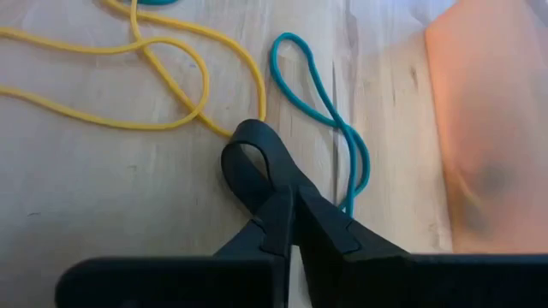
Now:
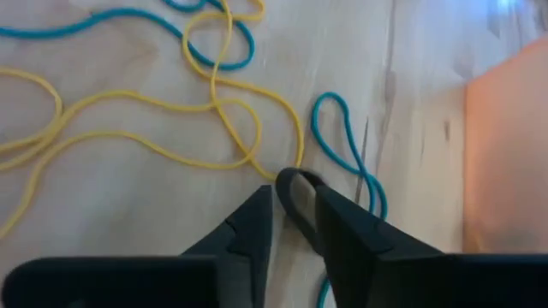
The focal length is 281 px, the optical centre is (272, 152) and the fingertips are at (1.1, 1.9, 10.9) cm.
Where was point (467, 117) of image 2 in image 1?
[431, 63]
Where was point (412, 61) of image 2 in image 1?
[370, 3]
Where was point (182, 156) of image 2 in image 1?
[102, 116]
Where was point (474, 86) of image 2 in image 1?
[433, 30]
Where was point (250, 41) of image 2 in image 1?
out of view
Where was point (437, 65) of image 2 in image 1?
[396, 8]
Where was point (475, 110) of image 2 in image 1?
[437, 56]
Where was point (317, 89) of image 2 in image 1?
[272, 30]
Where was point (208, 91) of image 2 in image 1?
[129, 28]
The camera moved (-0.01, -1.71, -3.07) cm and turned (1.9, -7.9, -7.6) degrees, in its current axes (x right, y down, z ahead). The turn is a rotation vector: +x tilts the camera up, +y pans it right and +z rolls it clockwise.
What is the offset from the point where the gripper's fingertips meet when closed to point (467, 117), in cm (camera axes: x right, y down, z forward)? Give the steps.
Same point in image 1: (431, 63)
Lens distortion: small
Without the rotation = (431, 63) rotated by (-1.9, 7.9, 7.6) degrees = (496, 91)
Disparity in x = 496 - 467 = 29 px
Pixels from centre = 496 - 272 = 224 px
Depth = (focal length * move right - pixels from centre * move ahead) / disparity = (281 * (-0.01) - 224 * (-3.07)) / 29 = (-2.81 - (-687.68)) / 29 = 684.87 / 29 = 23.6 cm
Right of the camera: about 16.7 cm
Down from the camera: about -3.0 cm
From the fingertips = (right, down, depth) - fingertips = (16.7, -3.0, 23.6) - (1.1, 1.9, 10.9) = (15.6, -4.9, 12.7) cm
Is that point where the fingertips would close? no
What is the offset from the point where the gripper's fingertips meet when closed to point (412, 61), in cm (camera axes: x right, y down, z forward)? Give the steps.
Same point in image 1: (370, 3)
Lens distortion: small
Without the rotation = (370, 3) rotated by (-1.9, 7.9, 7.6) degrees = (433, 23)
Disparity in y = 23 - 61 = -38 px
Pixels from centre = 23 - 152 = -129 px
Depth = (focal length * move down - pixels from centre * move ahead) / disparity = (281 * (-1.71) - (-129) * (-3.07)) / (-38) = (-480.51 - 396.03) / (-38) = -876.54 / (-38) = 23.1 cm
Right of the camera: about 11.6 cm
Down from the camera: about -7.6 cm
From the fingertips = (right, down, depth) - fingertips = (11.6, -7.6, 23.1) - (1.1, 1.9, 10.9) = (10.5, -9.5, 12.2) cm
Is that point where the fingertips would close? no
